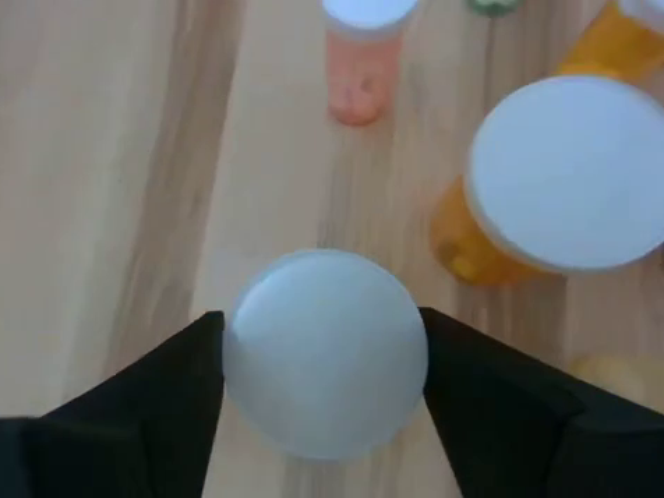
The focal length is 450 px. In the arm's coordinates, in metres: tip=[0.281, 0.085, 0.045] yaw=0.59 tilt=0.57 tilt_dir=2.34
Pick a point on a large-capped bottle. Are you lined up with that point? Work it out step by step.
Large-capped bottle: at (581, 172)
Going straight down, the gripper lands at: (317, 330)
Gap right in the image ~ 0.058 m
Gap up in the image ~ 0.033 m
Image right, in the arm's axes = (cos(yaw), sin(yaw)) = (cos(0.59), sin(0.59)) = (0.831, 0.556)
Image up, in the arm's axes = (-sin(yaw), cos(yaw)) = (-0.556, 0.831)
Move = gap right * image right + gap up * image up = 0.058 * (0.831, 0.556) + 0.033 * (-0.556, 0.831) = (0.030, 0.060) m
Goal = tip + move = (0.281, 0.085) + (0.030, 0.060) = (0.311, 0.145) m
Length of the move = sqrt(0.030**2 + 0.060**2) = 0.067 m
Lined up (within 0.02 m)? 0.067 >= 0.02, so no
